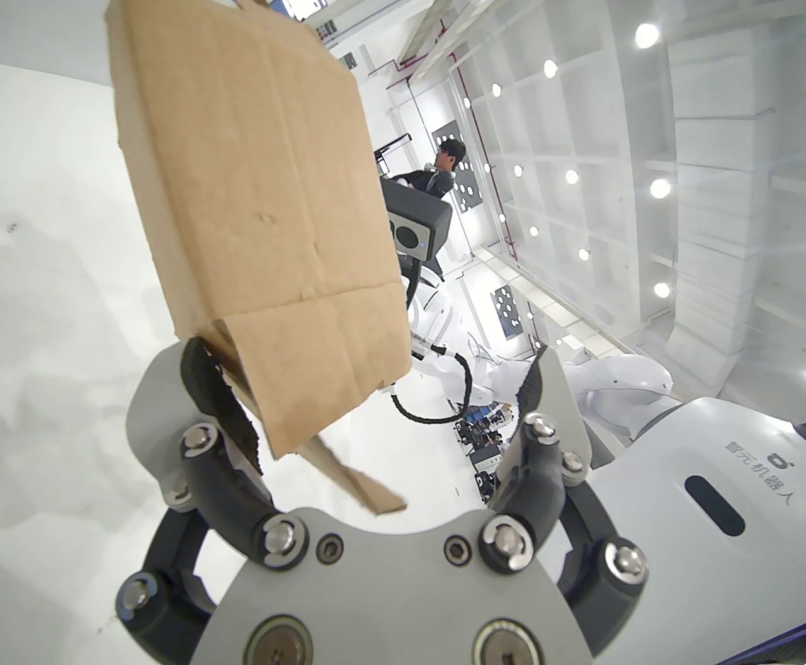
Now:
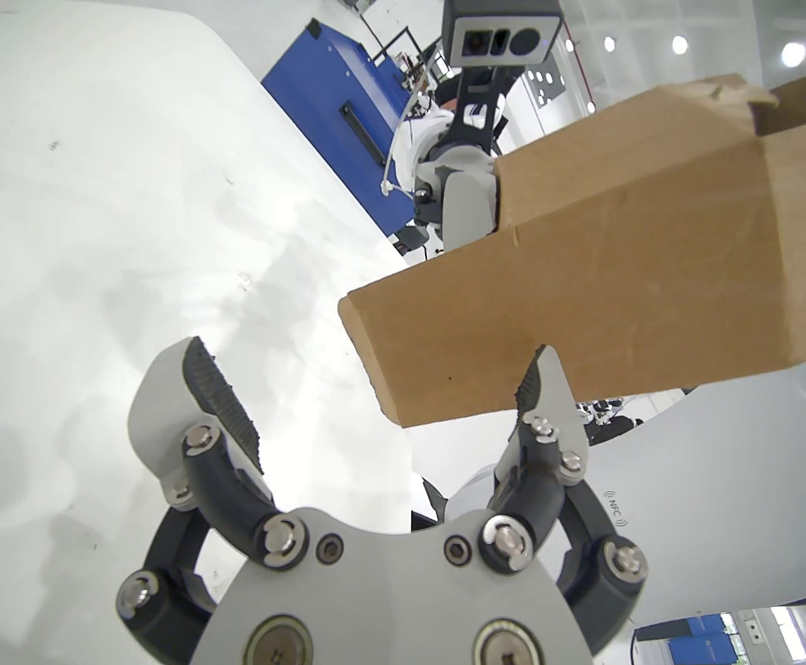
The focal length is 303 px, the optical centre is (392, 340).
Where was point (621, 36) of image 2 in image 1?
[526, 167]
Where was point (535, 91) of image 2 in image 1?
[458, 201]
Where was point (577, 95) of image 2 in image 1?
[491, 208]
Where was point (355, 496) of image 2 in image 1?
hidden
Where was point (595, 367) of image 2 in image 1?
hidden
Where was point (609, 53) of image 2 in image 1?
[517, 179]
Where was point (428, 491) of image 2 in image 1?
hidden
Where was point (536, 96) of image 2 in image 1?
[459, 204]
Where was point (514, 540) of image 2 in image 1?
on the gripper
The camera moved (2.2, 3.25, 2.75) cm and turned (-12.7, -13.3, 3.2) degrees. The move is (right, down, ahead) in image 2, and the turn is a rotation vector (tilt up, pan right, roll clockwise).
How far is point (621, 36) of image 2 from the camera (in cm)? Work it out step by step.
Match in image 1: (526, 167)
Lens distortion: too large to triangulate
Estimated depth ≈ 405.1 cm
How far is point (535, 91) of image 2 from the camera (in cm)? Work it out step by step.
Match in image 1: (458, 201)
Lens distortion: too large to triangulate
Estimated depth ≈ 540.5 cm
